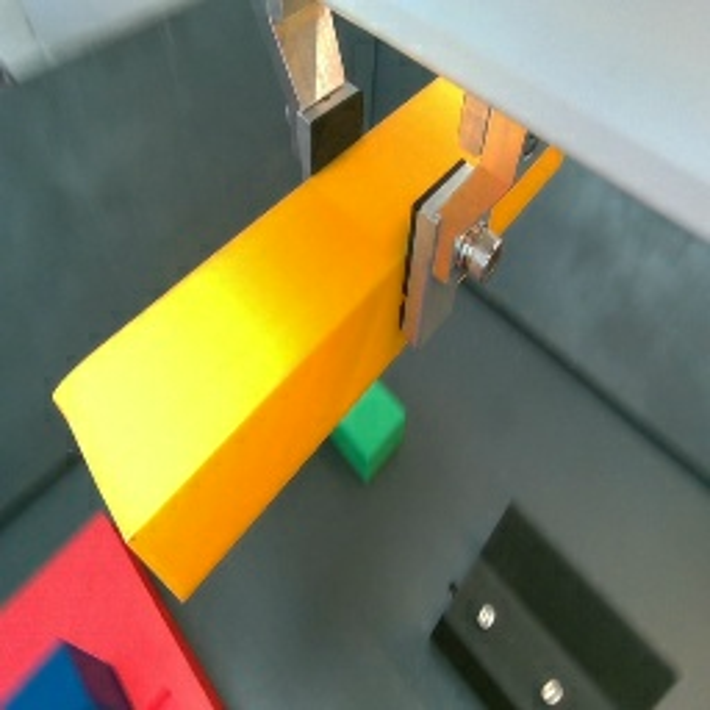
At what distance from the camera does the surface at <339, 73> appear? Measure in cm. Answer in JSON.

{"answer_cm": 14.2}

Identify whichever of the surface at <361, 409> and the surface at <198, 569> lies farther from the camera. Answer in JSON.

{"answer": "surface at <361, 409>"}

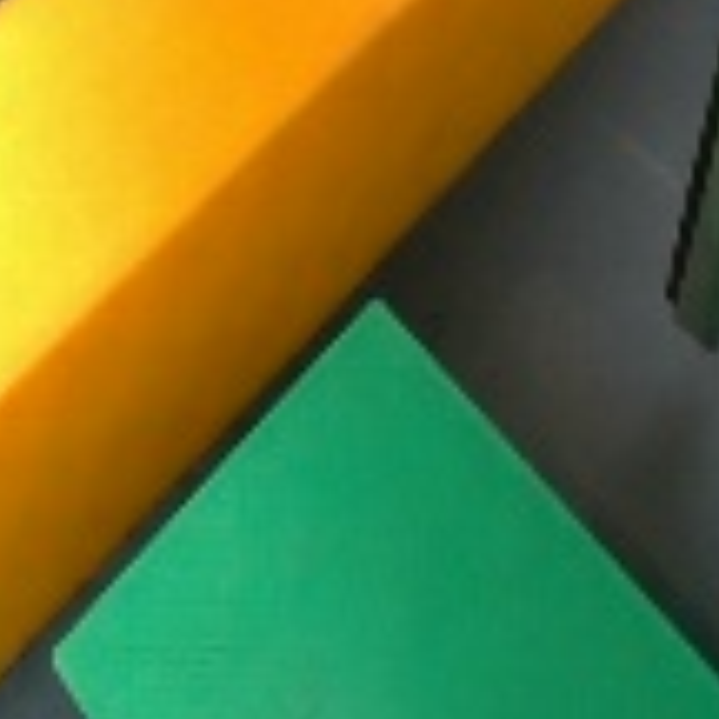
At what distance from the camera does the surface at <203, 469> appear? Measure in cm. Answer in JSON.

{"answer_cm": 14.5}

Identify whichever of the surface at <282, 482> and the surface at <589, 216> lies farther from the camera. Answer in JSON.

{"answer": "surface at <589, 216>"}

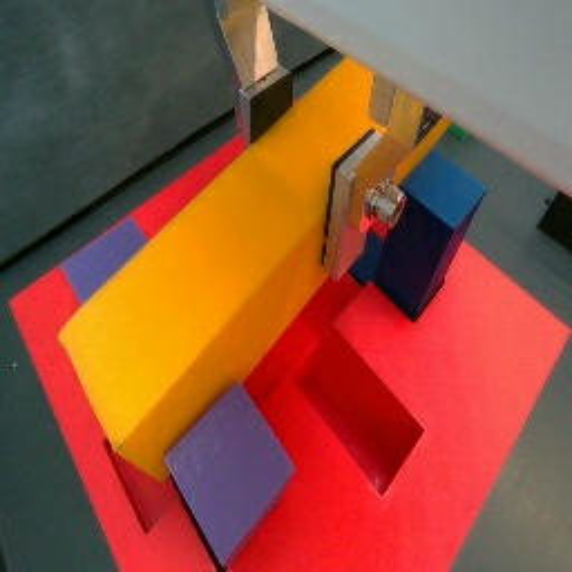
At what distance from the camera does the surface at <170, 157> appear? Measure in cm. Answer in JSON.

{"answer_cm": 34.3}

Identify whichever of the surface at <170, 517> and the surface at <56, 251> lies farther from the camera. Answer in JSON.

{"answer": "surface at <56, 251>"}

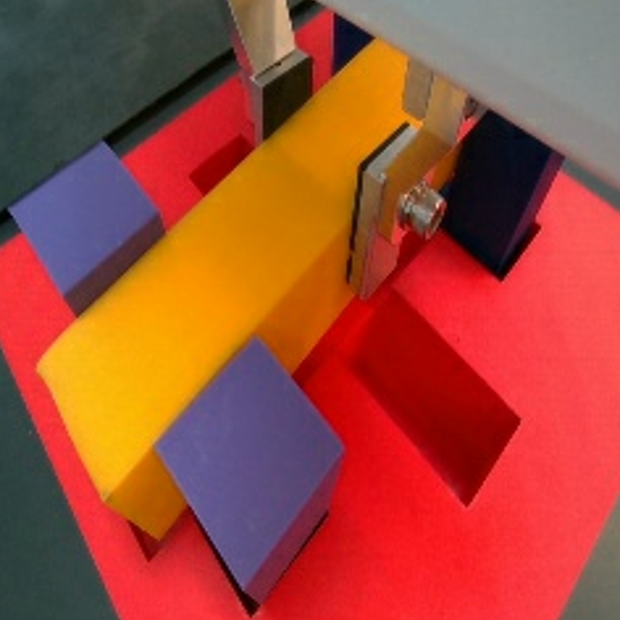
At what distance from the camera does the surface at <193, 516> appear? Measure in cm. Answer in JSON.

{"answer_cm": 13.6}

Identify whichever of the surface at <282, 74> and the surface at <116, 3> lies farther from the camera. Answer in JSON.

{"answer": "surface at <116, 3>"}

